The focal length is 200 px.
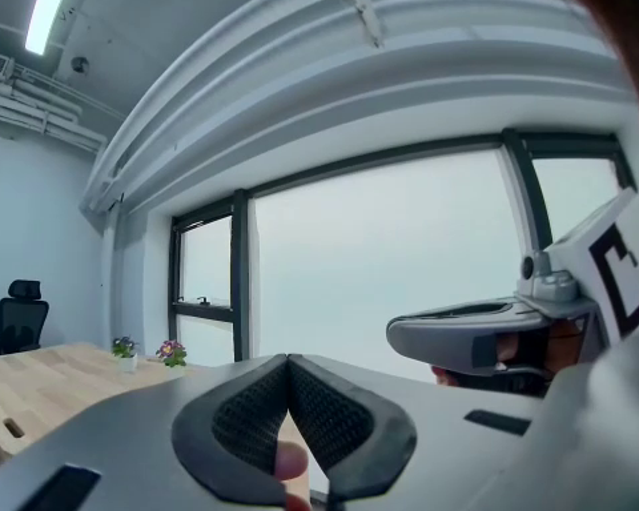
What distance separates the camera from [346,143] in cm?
96.5

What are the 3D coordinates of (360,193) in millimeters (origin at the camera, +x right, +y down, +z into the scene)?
(232, -346, 1116)

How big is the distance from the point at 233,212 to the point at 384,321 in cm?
119.1

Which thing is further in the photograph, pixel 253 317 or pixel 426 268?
pixel 253 317

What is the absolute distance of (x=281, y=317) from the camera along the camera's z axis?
1.210 metres

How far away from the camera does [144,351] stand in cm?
123.9

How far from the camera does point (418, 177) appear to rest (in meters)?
1.009

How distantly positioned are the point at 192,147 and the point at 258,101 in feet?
1.950

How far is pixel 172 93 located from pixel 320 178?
93.0 centimetres

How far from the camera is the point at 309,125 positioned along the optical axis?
890 millimetres

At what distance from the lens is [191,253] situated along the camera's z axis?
1592 millimetres

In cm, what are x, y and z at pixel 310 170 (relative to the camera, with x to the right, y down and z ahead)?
(-4.3, -51.9, 118.6)

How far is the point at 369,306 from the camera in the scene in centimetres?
103.5

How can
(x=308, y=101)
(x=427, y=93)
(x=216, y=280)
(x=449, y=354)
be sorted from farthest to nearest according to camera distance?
(x=216, y=280)
(x=308, y=101)
(x=427, y=93)
(x=449, y=354)

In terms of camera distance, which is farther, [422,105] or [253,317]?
[253,317]

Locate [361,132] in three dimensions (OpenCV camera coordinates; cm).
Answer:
(21.5, -58.5, 88.8)

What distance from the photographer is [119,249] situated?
5.343ft

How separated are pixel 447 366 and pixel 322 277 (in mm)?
1042

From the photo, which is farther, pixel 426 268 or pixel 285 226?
pixel 285 226

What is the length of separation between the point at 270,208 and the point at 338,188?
480 mm

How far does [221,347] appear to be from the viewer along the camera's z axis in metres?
1.327

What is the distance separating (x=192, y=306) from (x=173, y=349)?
105.9 cm

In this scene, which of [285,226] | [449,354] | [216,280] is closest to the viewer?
[449,354]
